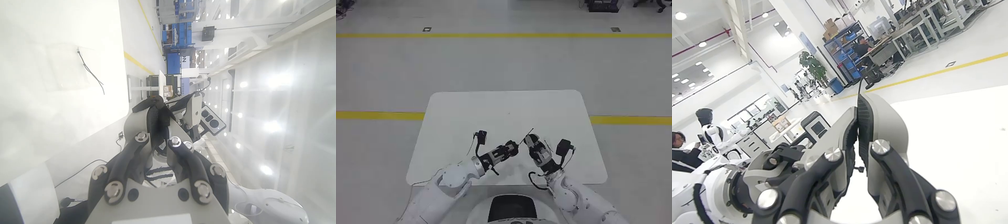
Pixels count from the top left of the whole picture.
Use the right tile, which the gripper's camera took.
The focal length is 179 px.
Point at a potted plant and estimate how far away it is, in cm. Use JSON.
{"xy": [812, 64], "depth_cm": 546.3}
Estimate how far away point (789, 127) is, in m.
2.662
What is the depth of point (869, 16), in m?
5.608
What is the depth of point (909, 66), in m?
3.745
